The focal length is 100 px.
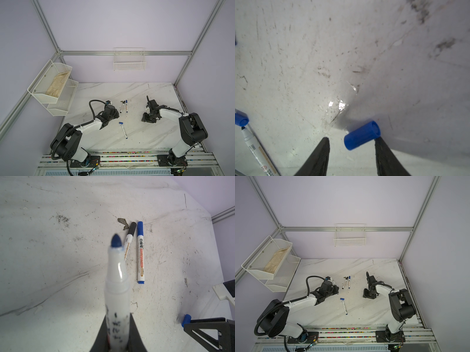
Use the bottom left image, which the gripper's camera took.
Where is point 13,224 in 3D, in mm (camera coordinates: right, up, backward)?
(-136, 49, -132)

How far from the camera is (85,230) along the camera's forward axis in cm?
17.8

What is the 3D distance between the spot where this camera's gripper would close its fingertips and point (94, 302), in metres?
0.079

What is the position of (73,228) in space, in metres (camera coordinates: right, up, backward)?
(-0.074, 0.056, -0.168)

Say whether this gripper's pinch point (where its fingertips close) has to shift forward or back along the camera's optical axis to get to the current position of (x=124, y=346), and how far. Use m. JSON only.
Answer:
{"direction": "back", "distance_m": 0.036}

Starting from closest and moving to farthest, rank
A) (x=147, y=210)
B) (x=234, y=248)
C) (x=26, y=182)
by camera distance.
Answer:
(x=26, y=182), (x=147, y=210), (x=234, y=248)

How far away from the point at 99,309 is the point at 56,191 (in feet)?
0.642

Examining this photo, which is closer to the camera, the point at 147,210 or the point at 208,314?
the point at 147,210

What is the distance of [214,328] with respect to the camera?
190 mm

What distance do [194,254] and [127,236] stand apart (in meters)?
0.307

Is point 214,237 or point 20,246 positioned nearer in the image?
point 20,246

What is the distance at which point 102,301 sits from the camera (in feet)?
0.556

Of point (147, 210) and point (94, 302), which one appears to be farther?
point (147, 210)

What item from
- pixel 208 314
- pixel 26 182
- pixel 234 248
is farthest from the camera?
pixel 234 248

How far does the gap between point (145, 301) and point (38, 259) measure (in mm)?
201

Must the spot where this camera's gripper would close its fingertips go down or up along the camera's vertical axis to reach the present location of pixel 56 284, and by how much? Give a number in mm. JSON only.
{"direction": "up", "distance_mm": 23}

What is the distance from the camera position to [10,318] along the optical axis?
116 millimetres

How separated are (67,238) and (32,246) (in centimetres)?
4.5

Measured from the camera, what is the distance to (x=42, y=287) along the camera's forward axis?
13.4cm

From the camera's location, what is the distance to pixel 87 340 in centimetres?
14.9

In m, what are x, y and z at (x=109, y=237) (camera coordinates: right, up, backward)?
(-0.016, 0.049, -0.198)

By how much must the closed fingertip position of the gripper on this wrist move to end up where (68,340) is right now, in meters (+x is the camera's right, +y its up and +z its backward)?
(-0.068, -0.049, -0.043)

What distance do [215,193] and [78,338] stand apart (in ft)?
2.324

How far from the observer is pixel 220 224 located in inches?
21.74

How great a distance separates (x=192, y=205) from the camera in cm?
44.1

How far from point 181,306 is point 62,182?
14.75 inches

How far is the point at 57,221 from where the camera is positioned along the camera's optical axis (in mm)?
158
